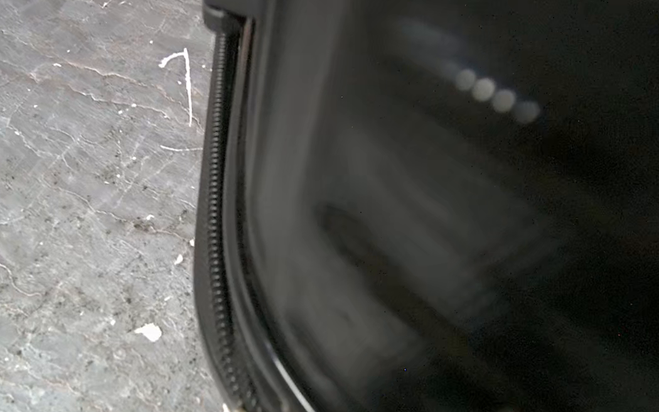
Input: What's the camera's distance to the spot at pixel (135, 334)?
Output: 18.5 cm
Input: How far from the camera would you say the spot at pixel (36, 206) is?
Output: 20.9 cm
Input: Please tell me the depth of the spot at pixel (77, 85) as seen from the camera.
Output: 26.0 cm
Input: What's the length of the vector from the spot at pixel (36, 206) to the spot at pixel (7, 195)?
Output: 1.8 cm
